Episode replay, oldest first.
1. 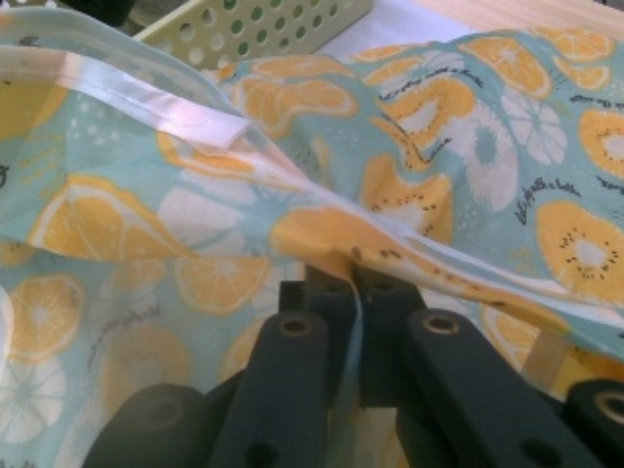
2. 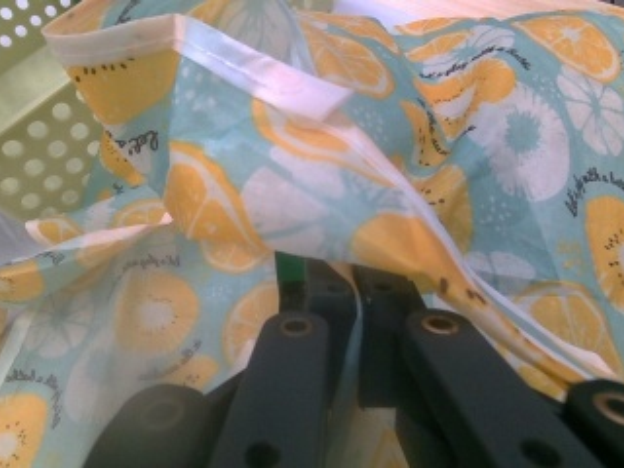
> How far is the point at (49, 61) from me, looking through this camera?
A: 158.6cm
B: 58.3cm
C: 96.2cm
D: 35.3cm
D
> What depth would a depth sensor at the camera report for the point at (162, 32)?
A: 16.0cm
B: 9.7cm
B
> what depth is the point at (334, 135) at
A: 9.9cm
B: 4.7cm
A
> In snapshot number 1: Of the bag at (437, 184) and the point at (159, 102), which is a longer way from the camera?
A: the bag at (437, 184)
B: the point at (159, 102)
A
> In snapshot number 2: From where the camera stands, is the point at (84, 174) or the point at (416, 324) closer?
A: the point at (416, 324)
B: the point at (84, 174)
A
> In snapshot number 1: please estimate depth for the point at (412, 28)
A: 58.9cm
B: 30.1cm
B
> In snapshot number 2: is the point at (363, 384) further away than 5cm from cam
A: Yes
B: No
A
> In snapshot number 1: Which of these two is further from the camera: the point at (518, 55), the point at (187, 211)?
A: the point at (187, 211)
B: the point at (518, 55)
B
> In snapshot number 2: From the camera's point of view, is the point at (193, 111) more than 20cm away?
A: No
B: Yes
A
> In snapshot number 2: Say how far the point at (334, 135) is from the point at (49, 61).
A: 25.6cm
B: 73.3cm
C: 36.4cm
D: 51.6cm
C
